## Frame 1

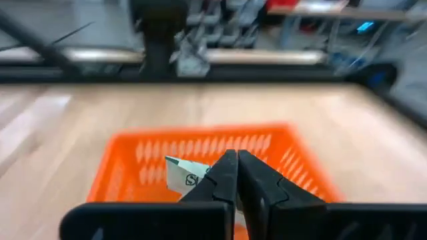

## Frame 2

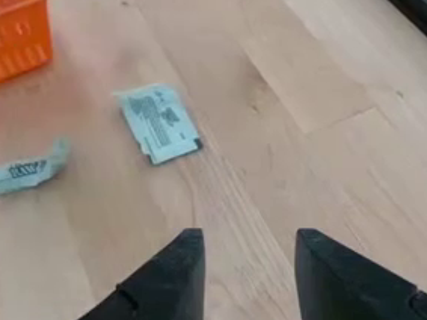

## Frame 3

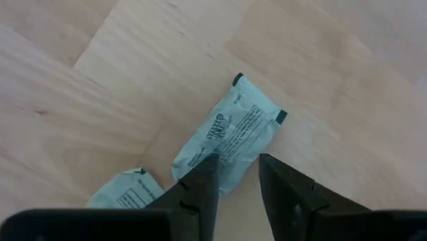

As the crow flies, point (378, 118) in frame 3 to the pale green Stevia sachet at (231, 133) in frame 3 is 3.5 inches.
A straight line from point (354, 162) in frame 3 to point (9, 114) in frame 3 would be 6.9 inches long.
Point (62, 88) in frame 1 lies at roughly 13.7 inches from the camera.
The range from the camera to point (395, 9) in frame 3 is 5.0 inches.
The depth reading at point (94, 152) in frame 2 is 11.2 inches.
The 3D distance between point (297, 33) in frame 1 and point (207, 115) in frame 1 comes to 151.3 inches.
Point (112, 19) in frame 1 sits 136.4 inches from the camera.
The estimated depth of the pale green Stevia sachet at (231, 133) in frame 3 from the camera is 4.1 inches.
